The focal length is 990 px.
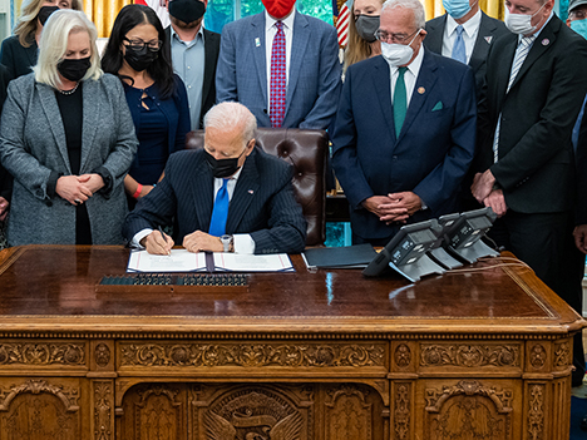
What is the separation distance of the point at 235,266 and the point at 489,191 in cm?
128

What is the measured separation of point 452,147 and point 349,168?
400 millimetres

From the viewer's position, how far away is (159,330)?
2397mm

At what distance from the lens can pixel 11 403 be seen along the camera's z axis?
247cm

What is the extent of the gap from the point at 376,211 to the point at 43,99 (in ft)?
4.25

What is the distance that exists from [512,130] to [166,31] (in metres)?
1.45

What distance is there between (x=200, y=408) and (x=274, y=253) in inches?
29.3

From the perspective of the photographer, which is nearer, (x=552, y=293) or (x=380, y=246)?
(x=552, y=293)

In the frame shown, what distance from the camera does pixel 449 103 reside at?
12.2ft

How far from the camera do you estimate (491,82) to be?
3920 millimetres

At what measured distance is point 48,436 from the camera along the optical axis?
8.16 feet

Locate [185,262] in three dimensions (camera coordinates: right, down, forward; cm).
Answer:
(-33, 13, 298)

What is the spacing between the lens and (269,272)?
2.91 meters

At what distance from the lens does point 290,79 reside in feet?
14.0

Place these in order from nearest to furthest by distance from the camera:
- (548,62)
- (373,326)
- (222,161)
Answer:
(373,326)
(222,161)
(548,62)

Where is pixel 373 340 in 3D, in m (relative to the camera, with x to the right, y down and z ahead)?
(0.20, 0.30, 2.46)

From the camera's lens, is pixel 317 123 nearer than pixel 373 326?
No

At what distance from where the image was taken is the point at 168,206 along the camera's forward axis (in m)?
3.32

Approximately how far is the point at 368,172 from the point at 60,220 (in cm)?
117

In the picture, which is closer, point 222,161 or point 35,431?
point 35,431

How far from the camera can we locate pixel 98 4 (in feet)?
18.5

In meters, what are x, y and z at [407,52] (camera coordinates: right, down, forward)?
(0.42, -0.62, 3.65)

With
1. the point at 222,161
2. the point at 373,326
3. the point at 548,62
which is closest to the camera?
the point at 373,326
